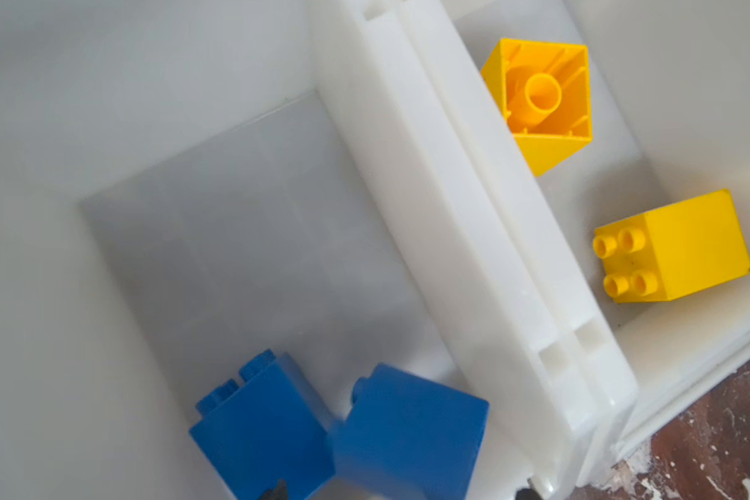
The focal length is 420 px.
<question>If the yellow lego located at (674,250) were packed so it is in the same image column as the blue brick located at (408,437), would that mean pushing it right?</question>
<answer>no</answer>
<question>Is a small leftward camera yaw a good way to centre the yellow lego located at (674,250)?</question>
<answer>no</answer>
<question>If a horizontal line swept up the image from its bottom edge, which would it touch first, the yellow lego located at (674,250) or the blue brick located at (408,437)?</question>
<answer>the blue brick</answer>
